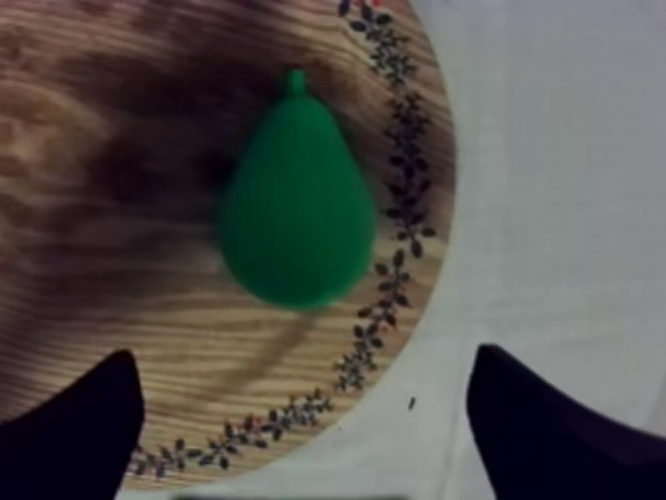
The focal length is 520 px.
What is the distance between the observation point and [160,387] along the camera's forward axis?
235mm

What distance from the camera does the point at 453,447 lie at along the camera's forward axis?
1.001 ft

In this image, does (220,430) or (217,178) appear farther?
(220,430)

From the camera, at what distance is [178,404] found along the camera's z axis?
0.782 ft

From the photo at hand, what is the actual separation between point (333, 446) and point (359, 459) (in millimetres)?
22

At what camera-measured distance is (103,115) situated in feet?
0.637

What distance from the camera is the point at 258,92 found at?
208mm

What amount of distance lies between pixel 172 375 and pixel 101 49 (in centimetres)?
15.2

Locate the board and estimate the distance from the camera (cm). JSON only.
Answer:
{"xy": [51, 173], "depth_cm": 19.5}

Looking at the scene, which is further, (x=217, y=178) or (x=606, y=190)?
(x=606, y=190)

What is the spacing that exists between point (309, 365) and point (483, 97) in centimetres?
15.5

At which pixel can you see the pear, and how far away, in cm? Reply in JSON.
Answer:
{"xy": [294, 213], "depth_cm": 17.9}

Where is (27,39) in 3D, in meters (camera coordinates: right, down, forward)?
(-0.126, -0.087, 0.173)

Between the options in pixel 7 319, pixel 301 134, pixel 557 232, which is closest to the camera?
pixel 301 134

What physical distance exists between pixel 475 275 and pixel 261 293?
0.125 metres

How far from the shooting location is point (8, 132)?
0.602ft

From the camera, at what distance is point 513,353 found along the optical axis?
0.291 metres

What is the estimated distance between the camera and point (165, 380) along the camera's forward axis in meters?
0.234

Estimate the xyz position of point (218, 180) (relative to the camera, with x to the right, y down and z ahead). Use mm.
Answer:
(-49, -30, 216)
